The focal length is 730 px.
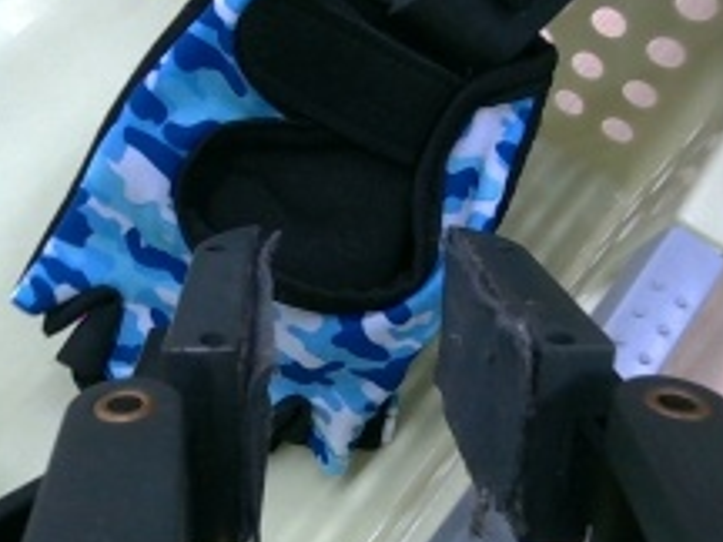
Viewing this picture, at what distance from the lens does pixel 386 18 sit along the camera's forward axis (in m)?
0.135

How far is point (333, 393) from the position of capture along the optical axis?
17.1 centimetres

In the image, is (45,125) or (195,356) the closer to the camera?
(195,356)

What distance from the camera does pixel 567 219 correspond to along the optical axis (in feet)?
0.709

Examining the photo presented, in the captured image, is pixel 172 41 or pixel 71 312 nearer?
pixel 172 41

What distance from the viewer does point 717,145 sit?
133mm

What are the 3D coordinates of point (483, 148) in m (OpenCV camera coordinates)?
(0.023, -0.024, 0.143)

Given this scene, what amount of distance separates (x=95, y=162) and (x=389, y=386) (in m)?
0.082

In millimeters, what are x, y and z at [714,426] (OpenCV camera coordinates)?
(30, 13, 67)

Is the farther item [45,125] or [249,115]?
[45,125]

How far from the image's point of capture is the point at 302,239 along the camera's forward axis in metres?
0.152

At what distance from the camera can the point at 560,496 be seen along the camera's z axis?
76 millimetres

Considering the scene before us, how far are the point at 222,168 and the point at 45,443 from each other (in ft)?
0.310

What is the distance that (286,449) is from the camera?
0.622 feet

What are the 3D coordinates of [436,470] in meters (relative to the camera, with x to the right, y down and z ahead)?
(0.018, 0.049, 0.185)

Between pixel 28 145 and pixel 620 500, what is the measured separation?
0.212 metres

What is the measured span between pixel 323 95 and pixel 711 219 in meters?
0.071

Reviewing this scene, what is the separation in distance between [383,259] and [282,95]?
39mm

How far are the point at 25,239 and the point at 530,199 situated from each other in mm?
152

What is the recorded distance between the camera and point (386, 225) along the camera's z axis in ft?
0.492

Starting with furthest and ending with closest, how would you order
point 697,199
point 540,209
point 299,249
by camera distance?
point 540,209
point 299,249
point 697,199

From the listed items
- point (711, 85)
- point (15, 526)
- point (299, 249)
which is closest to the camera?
point (15, 526)

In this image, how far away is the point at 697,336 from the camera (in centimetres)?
20.4
